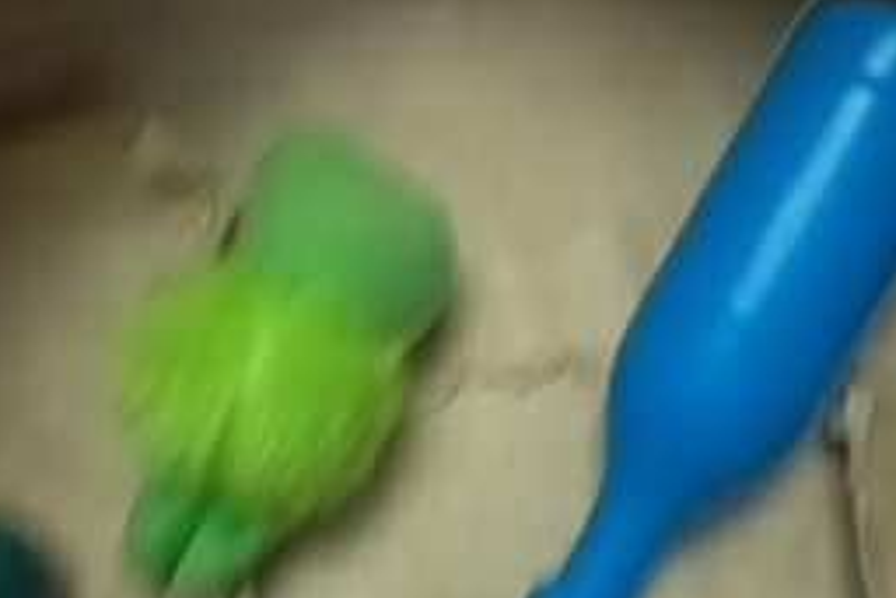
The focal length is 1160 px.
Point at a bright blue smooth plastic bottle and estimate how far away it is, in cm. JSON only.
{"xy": [768, 316], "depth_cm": 17.5}
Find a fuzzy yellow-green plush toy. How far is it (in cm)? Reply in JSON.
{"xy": [267, 372], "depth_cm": 17.2}
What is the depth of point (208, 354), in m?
0.173
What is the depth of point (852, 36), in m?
0.175
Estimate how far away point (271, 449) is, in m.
0.172
